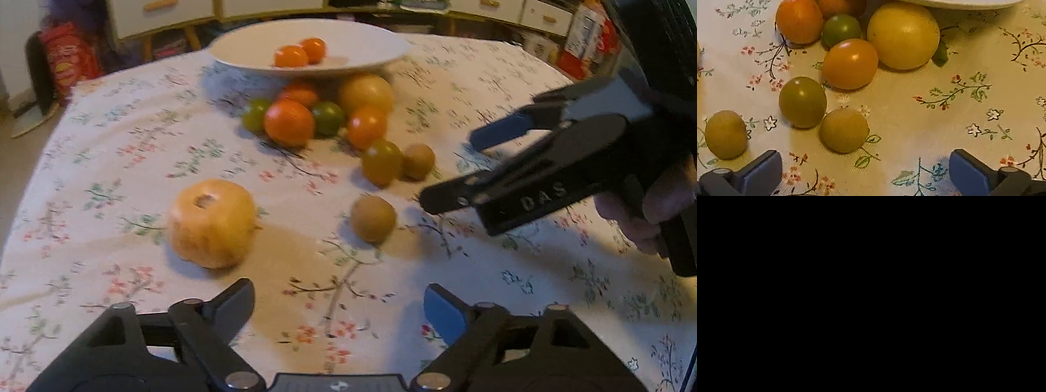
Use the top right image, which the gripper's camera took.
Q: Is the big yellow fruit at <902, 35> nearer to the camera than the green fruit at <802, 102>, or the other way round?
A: green fruit
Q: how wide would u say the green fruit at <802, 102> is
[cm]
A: 3
